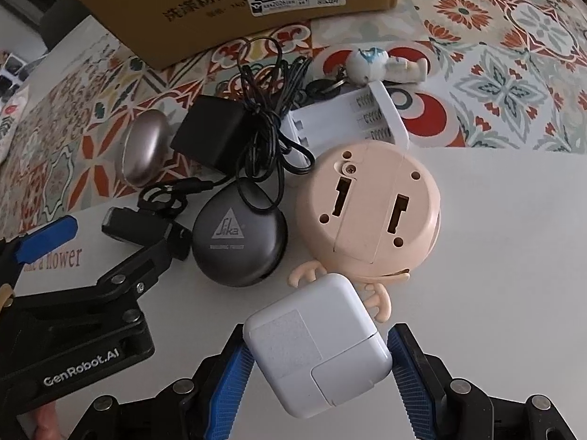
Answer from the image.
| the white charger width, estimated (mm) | 41 |
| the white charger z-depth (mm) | 92 |
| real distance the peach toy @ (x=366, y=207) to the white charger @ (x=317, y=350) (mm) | 63 |
